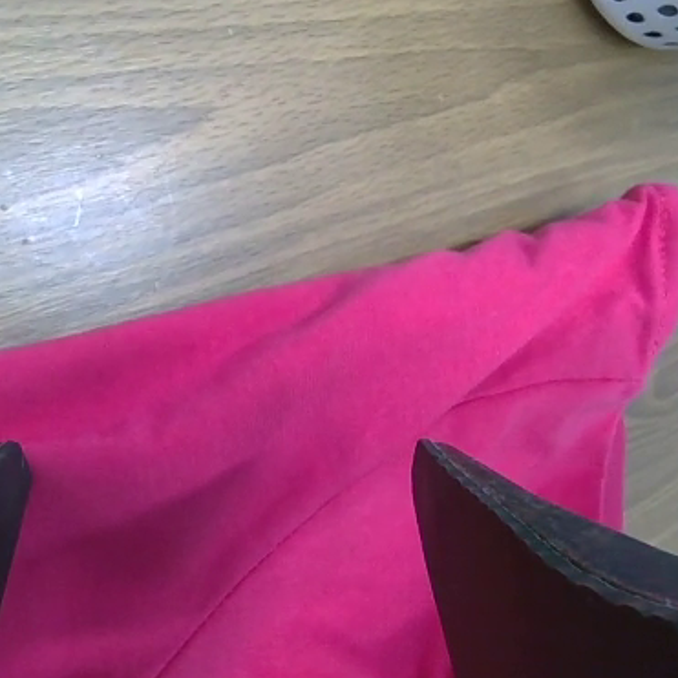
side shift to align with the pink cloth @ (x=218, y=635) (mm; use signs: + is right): -1
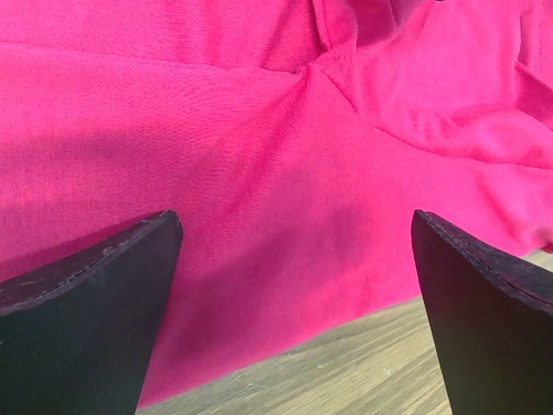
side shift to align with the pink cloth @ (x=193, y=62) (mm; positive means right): -37
